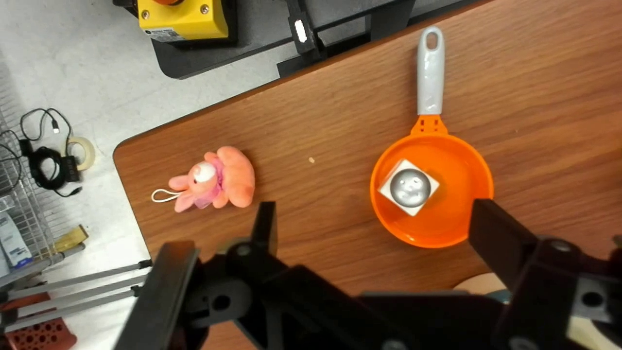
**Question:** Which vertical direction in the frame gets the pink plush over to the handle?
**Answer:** Up

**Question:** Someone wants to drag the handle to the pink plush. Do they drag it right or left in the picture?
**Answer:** Left

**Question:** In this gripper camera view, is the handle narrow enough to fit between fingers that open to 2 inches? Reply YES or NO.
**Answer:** YES

